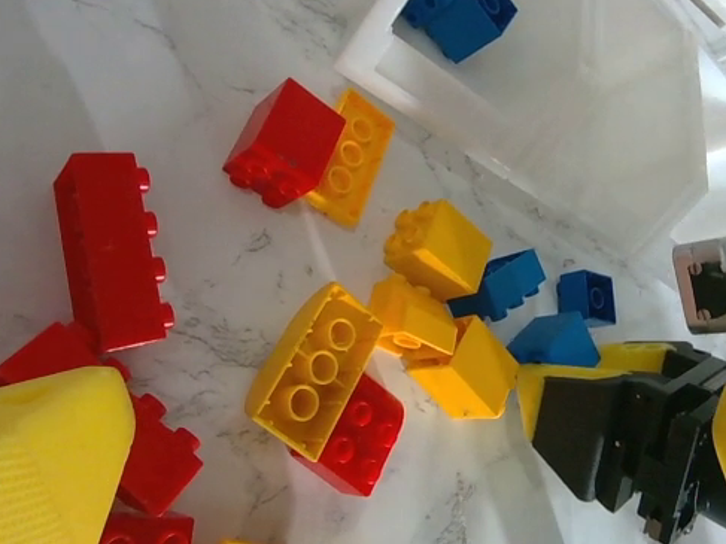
Could you say whether the yellow brick located at (437, 248) or the blue brick located at (586, 292) is closer to the end effector tips?
The yellow brick
Do you know how far the fingertips are from the red lego located at (281, 154) in millimetres?
Roughly 158 millimetres
